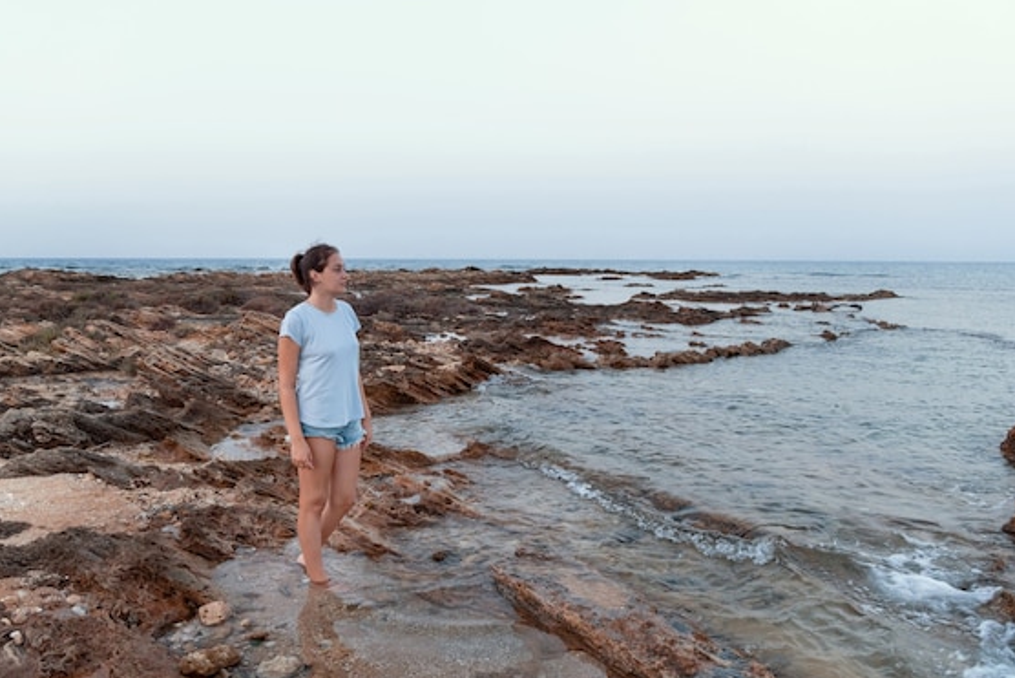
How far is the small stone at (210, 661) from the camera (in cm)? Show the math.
Edges: (179, 668), (241, 655)
Real size ≈ 33.9 cm
Size in pixels = sqrt((241 - 179)^2 + (668 - 655)^2) = 63 px
Focal length ≈ 730 px
Distance from the camera = focal length * real size / size in pixels = 730 * 33.9 / 63 = 392.8 cm
